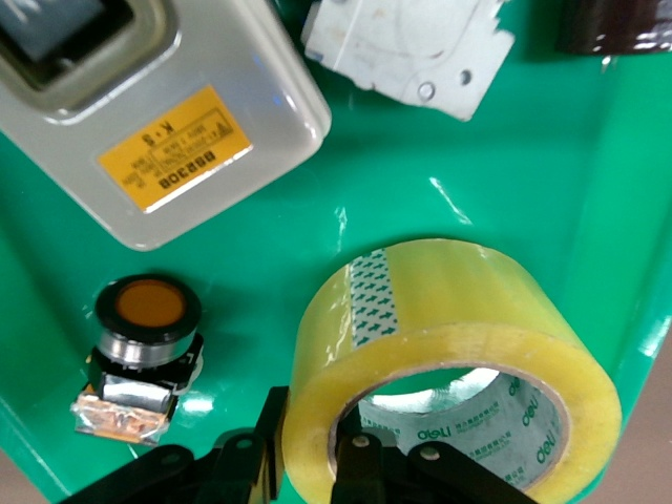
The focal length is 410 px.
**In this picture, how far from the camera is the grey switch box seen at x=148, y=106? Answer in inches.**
approx. 3.1 in

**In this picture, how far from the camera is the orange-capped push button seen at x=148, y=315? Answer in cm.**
approx. 14.0 cm

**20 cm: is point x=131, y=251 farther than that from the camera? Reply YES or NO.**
NO

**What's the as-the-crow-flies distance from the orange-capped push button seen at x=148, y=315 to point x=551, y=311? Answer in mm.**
approx. 132 mm

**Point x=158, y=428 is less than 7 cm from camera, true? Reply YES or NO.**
NO

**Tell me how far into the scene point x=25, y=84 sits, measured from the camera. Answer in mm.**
approx. 73 mm

